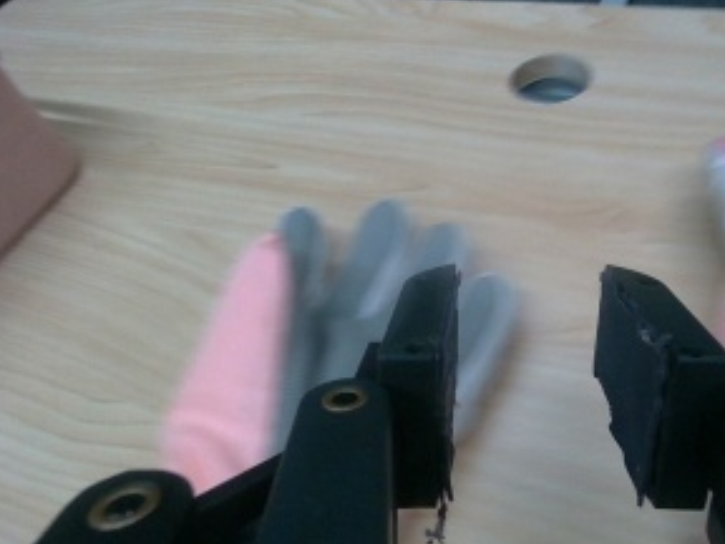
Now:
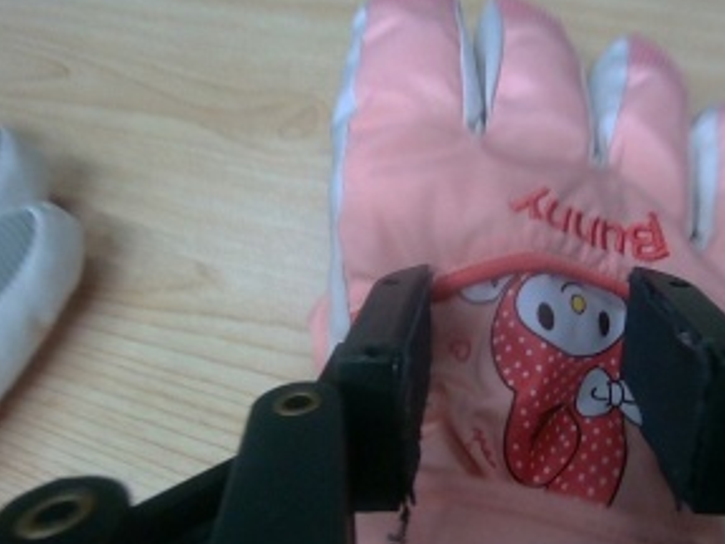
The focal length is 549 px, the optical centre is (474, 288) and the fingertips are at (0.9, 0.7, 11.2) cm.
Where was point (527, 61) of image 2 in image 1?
out of view
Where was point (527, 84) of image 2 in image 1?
out of view
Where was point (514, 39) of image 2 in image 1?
out of view
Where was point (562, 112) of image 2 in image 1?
out of view
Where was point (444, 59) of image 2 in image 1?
out of view
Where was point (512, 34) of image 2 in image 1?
out of view
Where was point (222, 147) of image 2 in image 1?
[566, 237]
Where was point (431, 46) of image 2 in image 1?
out of view
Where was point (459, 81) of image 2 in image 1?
out of view
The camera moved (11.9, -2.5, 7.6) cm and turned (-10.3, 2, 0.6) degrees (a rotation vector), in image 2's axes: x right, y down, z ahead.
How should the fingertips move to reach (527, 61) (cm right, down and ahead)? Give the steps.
Match in image 1: out of view, so can't triangulate
Estimated depth ≈ 12.2 cm
Right of the camera = (x - centre x) × depth / focal length = (527 - 474) × 12.2 / 549 = 1.2 cm
Down from the camera = (y - centre y) × depth / focal length = (61 - 288) × 12.2 / 549 = -5.0 cm
From the fingertips = (right, down, depth) - fingertips = (1.2, -5.0, 12.2) - (0.9, 0.7, 11.2) = (0.3, -5.7, 1.0) cm
Between the fingers? no
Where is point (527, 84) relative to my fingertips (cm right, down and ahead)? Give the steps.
Match in image 1: out of view, so can't triangulate
Estimated depth ≈ 12.3 cm
Right of the camera = (x - centre x) × depth / focal length = (527 - 474) × 12.3 / 549 = 1.2 cm
Down from the camera = (y - centre y) × depth / focal length = (84 - 288) × 12.3 / 549 = -4.6 cm
From the fingertips = (right, down, depth) - fingertips = (1.2, -4.6, 12.3) - (0.9, 0.7, 11.2) = (0.3, -5.3, 1.1) cm
Between the fingers? no
